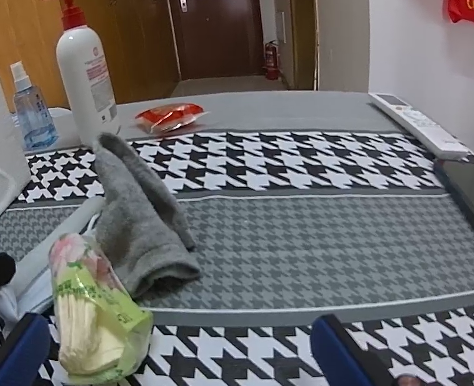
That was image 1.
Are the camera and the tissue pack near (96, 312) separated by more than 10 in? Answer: No
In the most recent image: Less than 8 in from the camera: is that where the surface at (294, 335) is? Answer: Yes
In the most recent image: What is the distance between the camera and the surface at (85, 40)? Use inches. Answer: 11.6 in
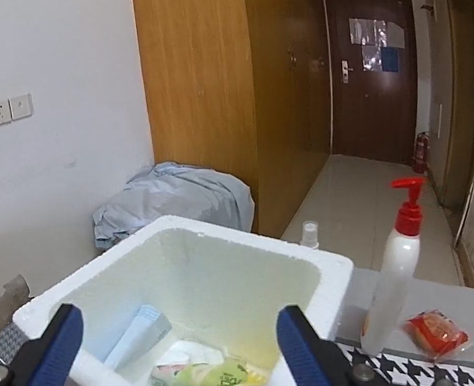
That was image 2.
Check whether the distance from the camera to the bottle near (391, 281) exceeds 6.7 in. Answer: Yes
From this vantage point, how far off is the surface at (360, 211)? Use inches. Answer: 91.3 in
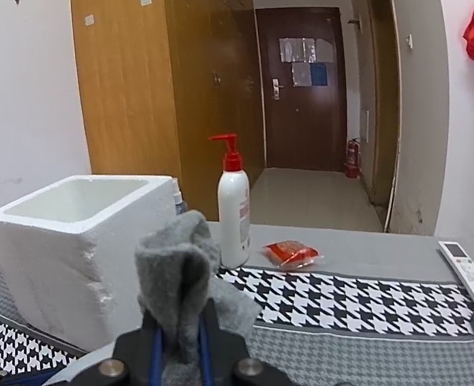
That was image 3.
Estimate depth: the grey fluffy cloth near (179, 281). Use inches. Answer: 3.5 in
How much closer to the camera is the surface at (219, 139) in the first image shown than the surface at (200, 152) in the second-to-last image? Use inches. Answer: 47.6 in
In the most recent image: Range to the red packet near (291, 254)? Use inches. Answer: 18.6 in
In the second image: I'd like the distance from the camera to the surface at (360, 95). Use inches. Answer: 132.9 in
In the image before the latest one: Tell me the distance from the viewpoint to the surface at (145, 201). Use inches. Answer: 51.9 in
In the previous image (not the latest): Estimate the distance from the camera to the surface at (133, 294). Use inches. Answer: 9.6 in
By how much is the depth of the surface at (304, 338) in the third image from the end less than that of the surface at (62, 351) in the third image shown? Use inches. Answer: 6.0 in
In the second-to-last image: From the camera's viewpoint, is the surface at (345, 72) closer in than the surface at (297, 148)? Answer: No
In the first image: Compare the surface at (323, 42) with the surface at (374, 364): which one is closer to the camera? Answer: The surface at (374, 364)
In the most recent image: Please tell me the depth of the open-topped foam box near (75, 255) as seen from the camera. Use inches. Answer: 9.6 in
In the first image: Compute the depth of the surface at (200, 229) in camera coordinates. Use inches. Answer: 8.4 in
